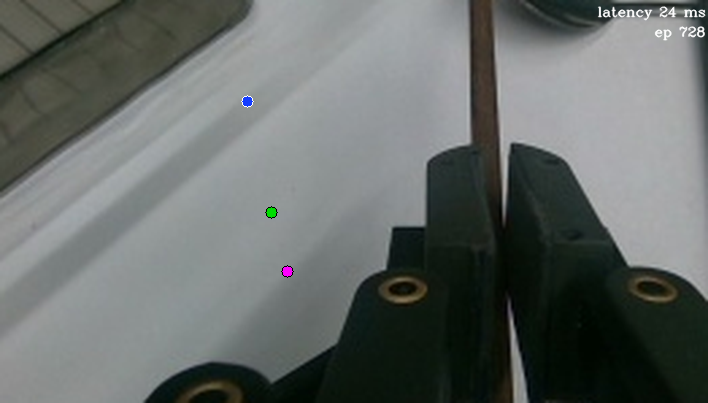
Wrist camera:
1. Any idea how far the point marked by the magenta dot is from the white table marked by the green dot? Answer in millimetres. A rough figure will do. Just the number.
17
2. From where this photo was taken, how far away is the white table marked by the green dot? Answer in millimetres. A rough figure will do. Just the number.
162
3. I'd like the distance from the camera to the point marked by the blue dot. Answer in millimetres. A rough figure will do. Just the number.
178
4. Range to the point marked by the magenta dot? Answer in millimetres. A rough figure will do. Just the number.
155
